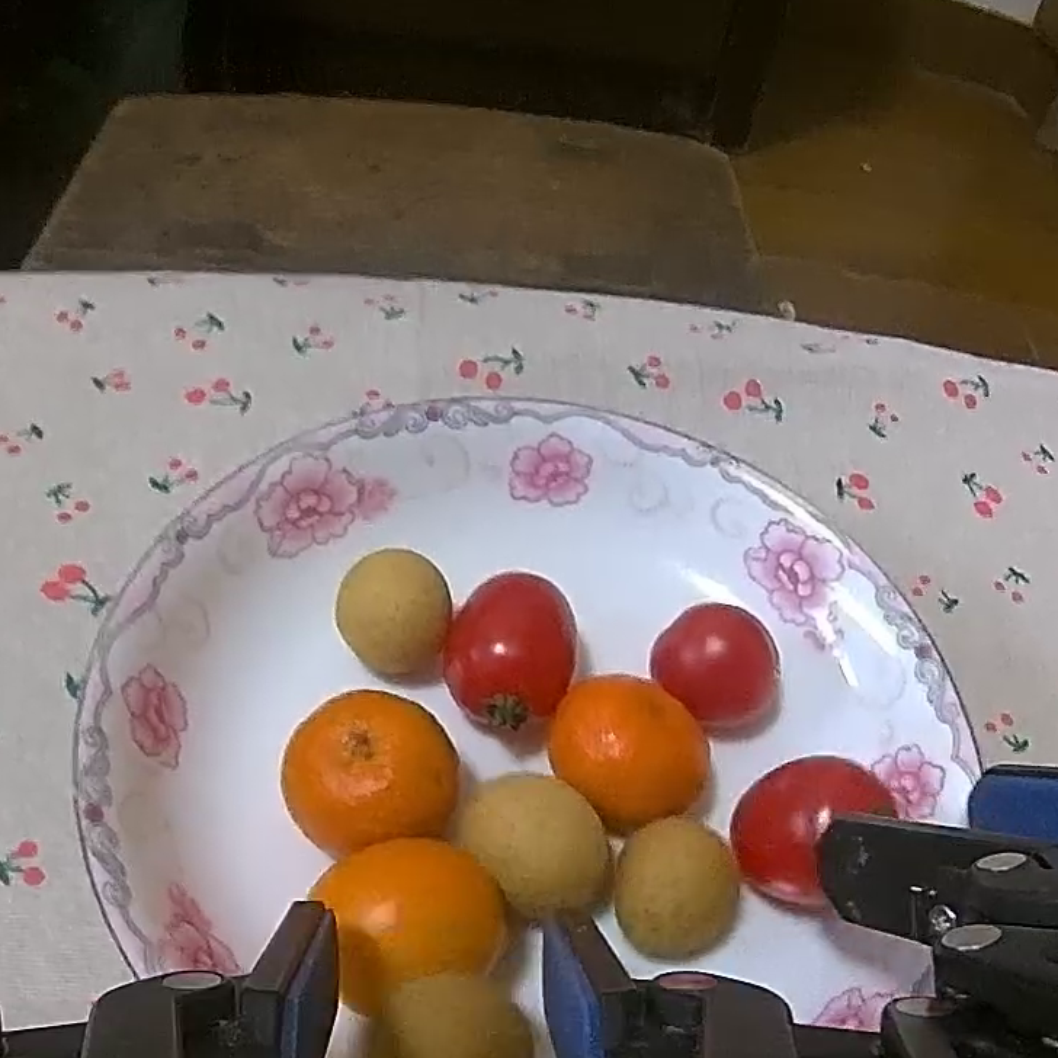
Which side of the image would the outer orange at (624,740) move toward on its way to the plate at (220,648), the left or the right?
Left
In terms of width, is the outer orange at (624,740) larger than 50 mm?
Nope
